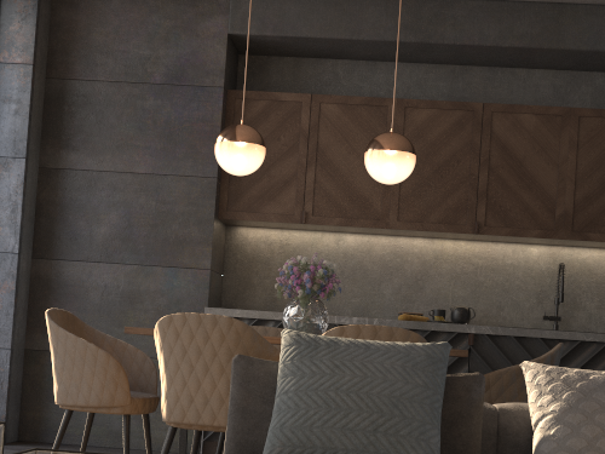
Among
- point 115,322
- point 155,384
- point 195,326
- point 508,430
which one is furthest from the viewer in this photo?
point 115,322

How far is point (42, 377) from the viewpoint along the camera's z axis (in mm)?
6970

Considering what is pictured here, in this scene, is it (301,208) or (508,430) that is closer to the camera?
(508,430)

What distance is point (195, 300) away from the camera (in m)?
6.94

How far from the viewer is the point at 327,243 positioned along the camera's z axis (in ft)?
24.3

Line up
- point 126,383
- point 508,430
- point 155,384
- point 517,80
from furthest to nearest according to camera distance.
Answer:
point 517,80
point 155,384
point 126,383
point 508,430

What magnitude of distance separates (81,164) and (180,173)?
0.67 metres

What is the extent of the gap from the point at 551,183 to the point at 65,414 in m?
3.65

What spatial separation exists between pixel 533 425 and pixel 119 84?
4653 mm

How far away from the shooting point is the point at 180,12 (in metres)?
7.18

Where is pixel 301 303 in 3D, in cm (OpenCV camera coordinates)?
(0, 35, 482)

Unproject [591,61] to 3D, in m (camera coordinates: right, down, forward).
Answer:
(1.90, -1.09, 7.15)

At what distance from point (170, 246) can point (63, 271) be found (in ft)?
2.38

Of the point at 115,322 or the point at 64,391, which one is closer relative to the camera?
the point at 64,391

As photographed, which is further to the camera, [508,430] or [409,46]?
[409,46]

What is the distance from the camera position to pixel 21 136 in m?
6.83

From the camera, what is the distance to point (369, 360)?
315cm

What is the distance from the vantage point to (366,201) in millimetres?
7068

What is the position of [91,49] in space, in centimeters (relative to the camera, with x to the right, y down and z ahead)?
(-139, -117, 721)

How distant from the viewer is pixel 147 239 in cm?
702

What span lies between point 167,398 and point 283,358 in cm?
112

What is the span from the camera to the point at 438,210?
23.0 feet

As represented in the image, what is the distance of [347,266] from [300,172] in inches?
29.6
